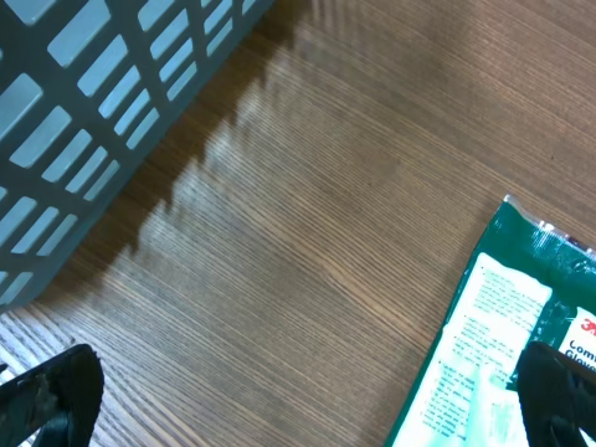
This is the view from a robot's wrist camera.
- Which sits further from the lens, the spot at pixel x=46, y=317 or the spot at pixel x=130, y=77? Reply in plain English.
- From the camera's viewpoint, the farther of the spot at pixel x=130, y=77 and the spot at pixel x=46, y=317 is the spot at pixel x=46, y=317.
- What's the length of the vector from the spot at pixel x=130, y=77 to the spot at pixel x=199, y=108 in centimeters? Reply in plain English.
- Going straight from the spot at pixel x=130, y=77 to the spot at pixel x=199, y=108 covers 10.3 cm.
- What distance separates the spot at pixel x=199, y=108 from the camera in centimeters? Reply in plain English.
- The camera's distance to the spot at pixel x=199, y=108 comes out to 29.3 cm.
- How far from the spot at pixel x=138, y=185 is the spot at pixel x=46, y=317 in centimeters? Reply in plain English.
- The estimated distance from the spot at pixel x=138, y=185 to the spot at pixel x=46, y=317 is 10.1 cm.
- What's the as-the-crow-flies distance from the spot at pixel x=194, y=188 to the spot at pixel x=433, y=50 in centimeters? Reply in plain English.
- Taking depth into account, the spot at pixel x=194, y=188 and the spot at pixel x=433, y=50 are 21.2 cm apart.
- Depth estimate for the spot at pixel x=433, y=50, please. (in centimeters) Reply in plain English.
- Measured from the camera, the spot at pixel x=433, y=50 is 31.0 cm away.
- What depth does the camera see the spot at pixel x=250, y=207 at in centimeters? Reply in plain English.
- The distance between the lens and the spot at pixel x=250, y=207 is 27.8 cm.
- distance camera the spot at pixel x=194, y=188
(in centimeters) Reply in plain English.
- Measured from the camera, the spot at pixel x=194, y=188 is 28.0 cm away.
